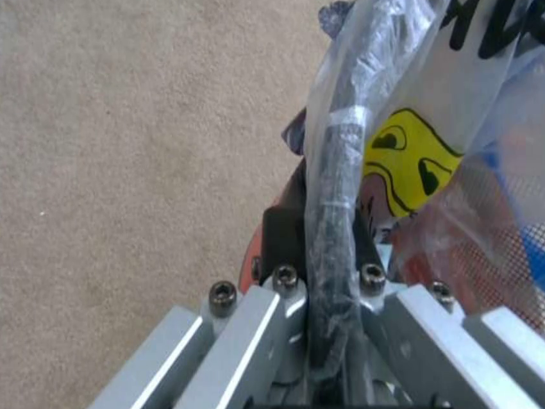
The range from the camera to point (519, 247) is twenty centimetres.
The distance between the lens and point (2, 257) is thirty-seven centimetres.
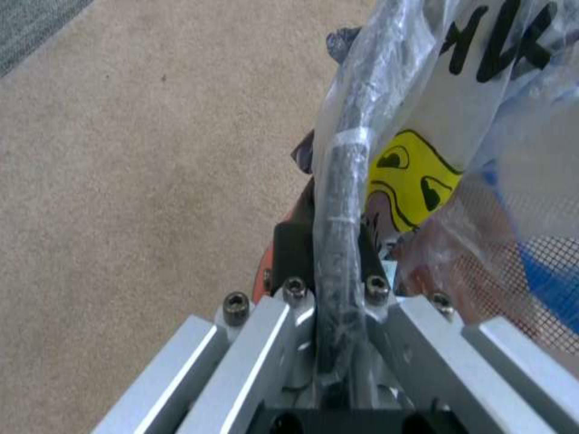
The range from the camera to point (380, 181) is nineteen centimetres.
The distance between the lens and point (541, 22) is twelve centimetres.
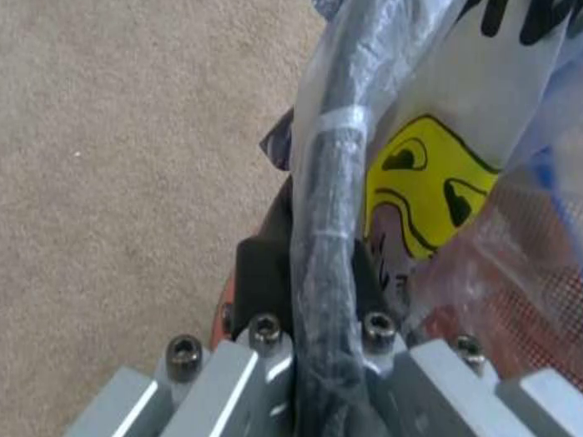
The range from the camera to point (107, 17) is forty-six centimetres.
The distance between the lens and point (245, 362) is eight centimetres.
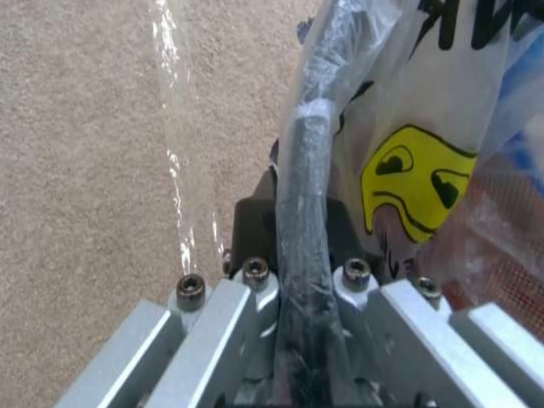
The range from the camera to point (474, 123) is sixteen centimetres.
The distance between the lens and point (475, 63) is fifteen centimetres.
